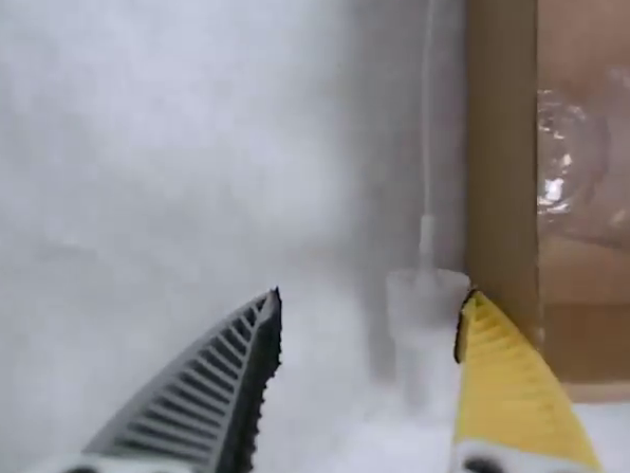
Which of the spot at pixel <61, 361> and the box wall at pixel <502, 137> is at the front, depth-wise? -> The box wall at pixel <502, 137> is nearer the lens.
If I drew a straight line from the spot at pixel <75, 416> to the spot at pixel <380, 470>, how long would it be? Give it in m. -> Just about 0.099 metres.
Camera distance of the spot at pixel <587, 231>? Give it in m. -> Roughly 0.148 metres from the viewpoint.
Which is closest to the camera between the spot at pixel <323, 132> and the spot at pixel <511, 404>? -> The spot at pixel <511, 404>.
